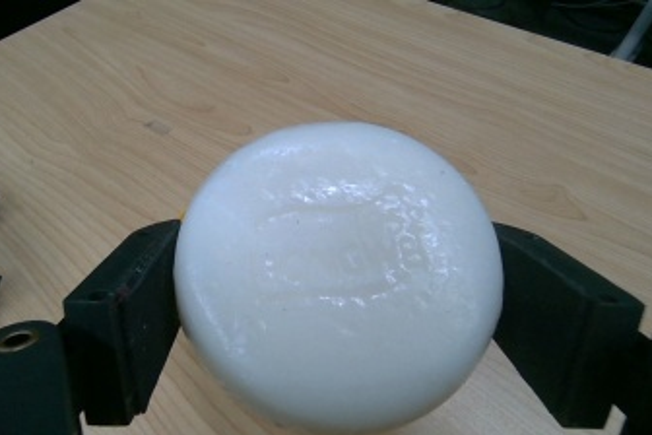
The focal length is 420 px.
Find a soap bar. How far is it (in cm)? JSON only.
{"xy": [338, 274], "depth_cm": 7.6}
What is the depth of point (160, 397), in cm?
20.2
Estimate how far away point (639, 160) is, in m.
0.270
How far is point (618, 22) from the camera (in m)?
1.421
